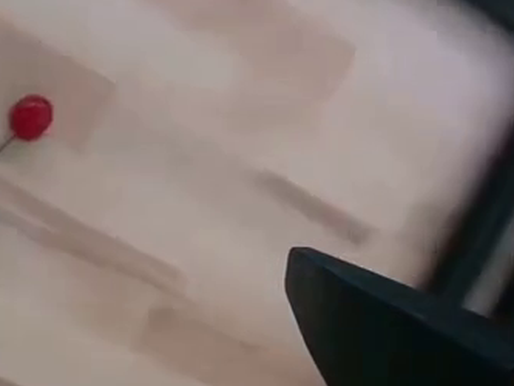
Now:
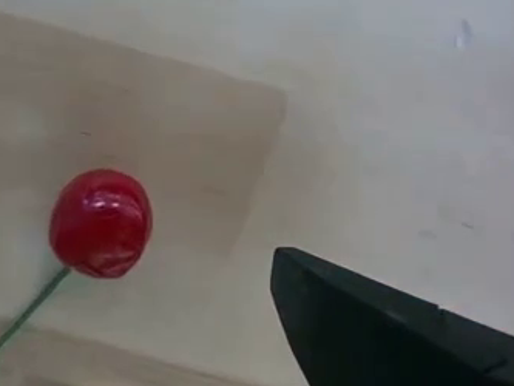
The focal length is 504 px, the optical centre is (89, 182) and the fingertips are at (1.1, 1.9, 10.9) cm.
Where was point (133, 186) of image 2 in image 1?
[49, 102]
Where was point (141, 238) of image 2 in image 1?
[48, 124]
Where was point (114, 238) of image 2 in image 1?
[37, 123]
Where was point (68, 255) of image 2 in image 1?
[16, 126]
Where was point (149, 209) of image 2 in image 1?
[53, 113]
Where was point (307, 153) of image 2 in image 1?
[123, 112]
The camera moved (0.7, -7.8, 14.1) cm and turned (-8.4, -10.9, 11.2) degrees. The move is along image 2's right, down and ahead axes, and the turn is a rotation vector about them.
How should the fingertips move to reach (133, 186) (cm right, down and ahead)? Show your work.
Match in image 1: (49, 102)
Lens distortion: small
With the camera's turn undone = (49, 102) rotated by (8.4, 10.9, -11.2) degrees = (122, 24)
Disparity in y = 24 − 186 = -162 px
Pixels from centre = 24 − 182 = -158 px
Depth = (focal length × move down − pixels from centre × move ahead) / disparity = (504 × (-7.8) − (-158) × 14.1) / (-162) = (-3931.2 − (-2227.8)) / (-162) = -1703.4 / (-162) = 10.5 cm
Right of the camera = (x − centre x) × depth / focal length = (133 − 89) × 10.5 / 504 = 0.9 cm
Down from the camera = (y − centre y) × depth / focal length = (186 − 182) × 10.5 / 504 = 0.1 cm
From the fingertips = (right, down, depth) − fingertips = (0.9, 0.1, 10.5) − (1.1, 1.9, 10.9) = (-0.2, -1.8, -0.4) cm
Between the fingers? no
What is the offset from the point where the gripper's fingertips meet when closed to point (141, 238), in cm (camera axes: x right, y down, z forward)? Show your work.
Match in image 1: (48, 124)
Lens distortion: small
With the camera's turn undone = (48, 124) rotated by (8.4, 10.9, -11.2) degrees = (126, 47)
Disparity in y = 47 − 238 = -191 px
Pixels from centre = 47 − 182 = -135 px
Depth = (focal length × move down − pixels from centre × move ahead) / disparity = (504 × (-7.8) − (-135) × 14.1) / (-191) = (-3931.2 − (-1903.5)) / (-191) = -2027.7 / (-191) = 10.6 cm
Right of the camera = (x − centre x) × depth / focal length = (141 − 89) × 10.6 / 504 = 1.1 cm
Down from the camera = (y − centre y) × depth / focal length = (238 − 182) × 10.6 / 504 = 1.2 cm
From the fingertips = (right, down, depth) − fingertips = (1.1, 1.2, 10.6) − (1.1, 1.9, 10.9) = (0.0, -0.7, -0.3) cm
Between the fingers? yes
